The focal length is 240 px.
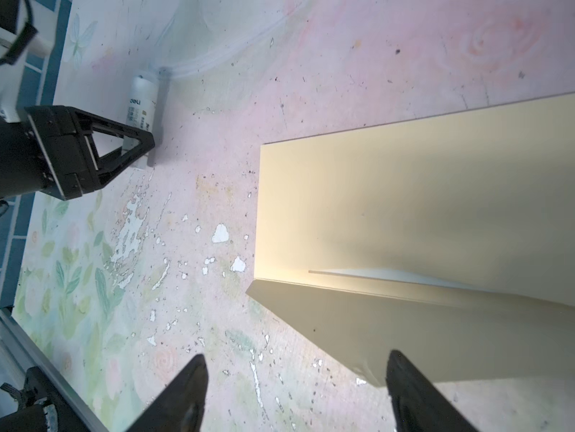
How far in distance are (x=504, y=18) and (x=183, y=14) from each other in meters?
0.324

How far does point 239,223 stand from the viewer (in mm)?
227

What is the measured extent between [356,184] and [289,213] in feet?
0.189

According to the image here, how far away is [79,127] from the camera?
21.3 centimetres

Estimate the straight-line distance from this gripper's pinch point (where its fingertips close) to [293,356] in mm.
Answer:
105

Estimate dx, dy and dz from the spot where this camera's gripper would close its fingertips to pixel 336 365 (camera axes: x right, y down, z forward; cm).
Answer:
(3.4, 4.6, 7.7)

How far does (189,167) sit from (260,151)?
94 mm

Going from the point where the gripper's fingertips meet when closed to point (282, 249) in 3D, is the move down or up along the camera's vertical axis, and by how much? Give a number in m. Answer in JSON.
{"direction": "up", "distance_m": 0.028}

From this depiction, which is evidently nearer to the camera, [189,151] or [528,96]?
[528,96]

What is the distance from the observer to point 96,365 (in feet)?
1.030

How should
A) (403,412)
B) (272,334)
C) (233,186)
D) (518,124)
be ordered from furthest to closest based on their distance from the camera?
(233,186)
(272,334)
(518,124)
(403,412)

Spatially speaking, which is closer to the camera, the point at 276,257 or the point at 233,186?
the point at 276,257

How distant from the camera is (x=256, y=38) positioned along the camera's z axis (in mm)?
244

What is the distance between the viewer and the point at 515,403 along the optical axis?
0.399 feet

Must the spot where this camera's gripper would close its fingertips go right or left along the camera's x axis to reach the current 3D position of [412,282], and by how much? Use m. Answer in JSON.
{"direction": "right", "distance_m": 0.079}

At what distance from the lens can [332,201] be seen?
0.185 metres

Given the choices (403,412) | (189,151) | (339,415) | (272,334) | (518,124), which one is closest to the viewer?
(403,412)

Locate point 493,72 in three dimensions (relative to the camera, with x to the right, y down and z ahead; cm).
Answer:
(12.4, -8.1, 14.6)

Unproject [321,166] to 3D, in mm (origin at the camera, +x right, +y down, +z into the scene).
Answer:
(27, -36, 192)

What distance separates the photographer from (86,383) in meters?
0.321

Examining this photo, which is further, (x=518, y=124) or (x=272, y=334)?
(x=272, y=334)

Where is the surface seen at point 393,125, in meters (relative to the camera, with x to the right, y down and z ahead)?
(0.074, -0.059, 0.169)

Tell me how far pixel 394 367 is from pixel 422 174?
0.117 m

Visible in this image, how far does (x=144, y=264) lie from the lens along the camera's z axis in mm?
289

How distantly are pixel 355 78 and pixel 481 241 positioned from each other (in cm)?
13.6

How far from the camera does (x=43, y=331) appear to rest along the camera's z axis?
0.399 meters

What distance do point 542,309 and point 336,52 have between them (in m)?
0.208
